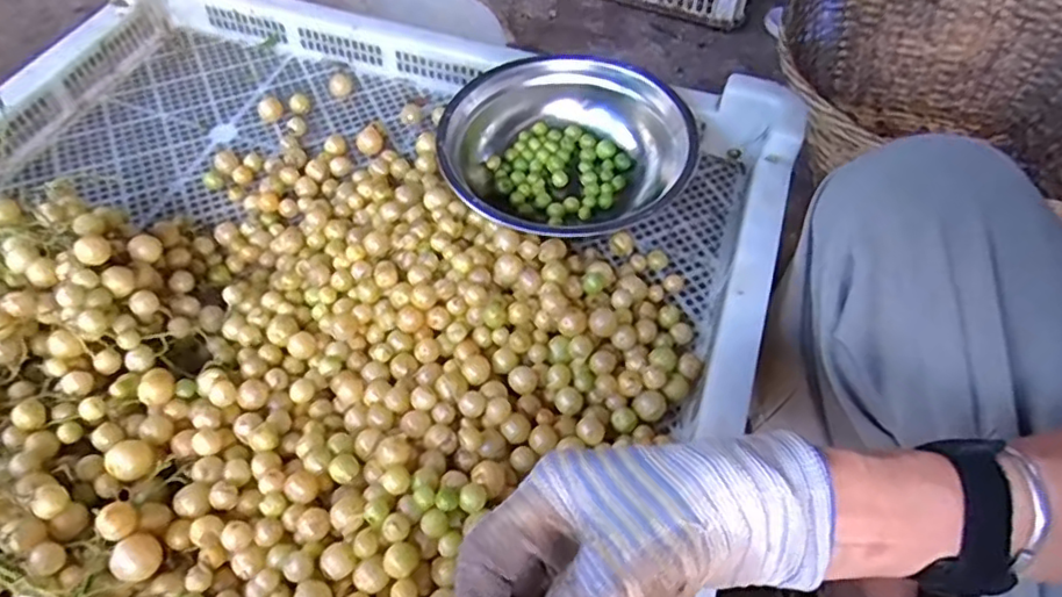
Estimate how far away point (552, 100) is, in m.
0.488
